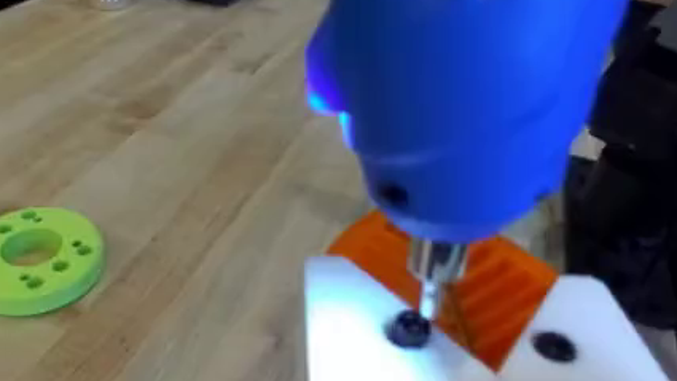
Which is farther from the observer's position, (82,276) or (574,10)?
(82,276)

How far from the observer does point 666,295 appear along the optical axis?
17.19 inches

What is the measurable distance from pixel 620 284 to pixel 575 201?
84 millimetres

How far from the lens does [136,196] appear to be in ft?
1.473

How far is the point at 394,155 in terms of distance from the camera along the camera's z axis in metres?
0.119

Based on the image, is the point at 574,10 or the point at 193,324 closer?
the point at 574,10

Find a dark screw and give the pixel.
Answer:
(410, 329)

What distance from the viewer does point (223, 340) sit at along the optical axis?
35.1cm

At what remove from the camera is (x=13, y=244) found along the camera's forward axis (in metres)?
0.367

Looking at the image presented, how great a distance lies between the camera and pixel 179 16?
771mm

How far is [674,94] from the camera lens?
40.5 centimetres

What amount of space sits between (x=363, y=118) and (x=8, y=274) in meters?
0.312

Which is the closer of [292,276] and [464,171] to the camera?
[464,171]

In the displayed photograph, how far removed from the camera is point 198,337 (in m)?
0.350

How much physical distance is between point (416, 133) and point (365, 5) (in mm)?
26

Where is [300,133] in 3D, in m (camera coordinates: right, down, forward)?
(-0.038, -0.056, 0.565)

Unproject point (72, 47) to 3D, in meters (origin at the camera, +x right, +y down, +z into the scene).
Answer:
(-0.314, -0.170, 0.657)

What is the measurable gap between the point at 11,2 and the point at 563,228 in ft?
8.357
